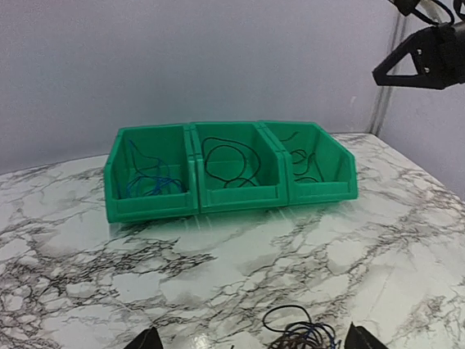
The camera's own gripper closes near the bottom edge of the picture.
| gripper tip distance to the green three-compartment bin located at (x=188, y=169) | 27.8 cm |
